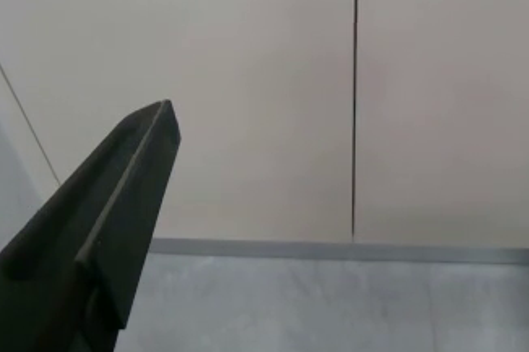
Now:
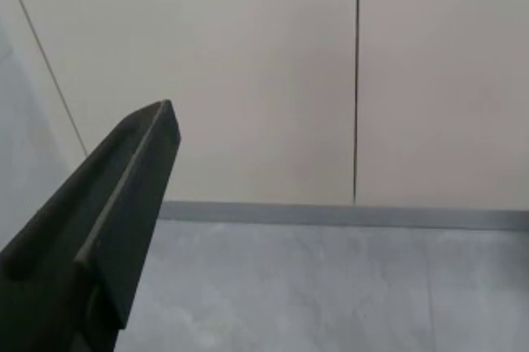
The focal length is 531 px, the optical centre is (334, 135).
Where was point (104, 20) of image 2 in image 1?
[75, 52]
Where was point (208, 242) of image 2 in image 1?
[197, 278]
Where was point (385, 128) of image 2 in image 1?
[386, 166]
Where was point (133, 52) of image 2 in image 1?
[108, 87]
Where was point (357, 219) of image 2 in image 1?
[356, 253]
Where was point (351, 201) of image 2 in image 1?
[349, 239]
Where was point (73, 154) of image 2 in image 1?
[48, 192]
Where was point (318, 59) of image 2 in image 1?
[312, 93]
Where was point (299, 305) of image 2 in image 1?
[294, 350]
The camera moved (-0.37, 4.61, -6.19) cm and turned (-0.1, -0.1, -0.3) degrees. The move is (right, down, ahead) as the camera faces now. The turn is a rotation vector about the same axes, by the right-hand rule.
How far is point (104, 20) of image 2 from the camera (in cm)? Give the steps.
In image 1: (75, 52)
Lens distortion: small
With the camera's turn undone = (75, 52) rotated by (0.1, 0.1, 0.3) degrees = (77, 50)
Disparity in y = 50 − 20 = 30 px
Pixels from centre = 50 − 135 = -85 px
Depth = (focal length × move down − pixels from centre × move ahead) ÷ disparity = (531 × 4.61 − (-85) × (-6.19)) ÷ 30 = (2447.91 − 526.15) ÷ 30 = 1921.76 ÷ 30 = 64.1 cm
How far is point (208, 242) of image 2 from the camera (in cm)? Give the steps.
In image 1: (197, 278)
Lens distortion: small
With the camera's turn undone = (197, 278) rotated by (0.1, 0.1, 0.3) degrees = (197, 276)
Disparity in y = 276 − 242 = 34 px
Pixels from centre = 276 − 135 = 141 px
Depth = (focal length × move down − pixels from centre × move ahead) ÷ disparity = (531 × 4.61 − 141 × (-6.19)) ÷ 34 = (2447.91 − (-872.79)) ÷ 34 = 3320.7 ÷ 34 = 97.7 cm
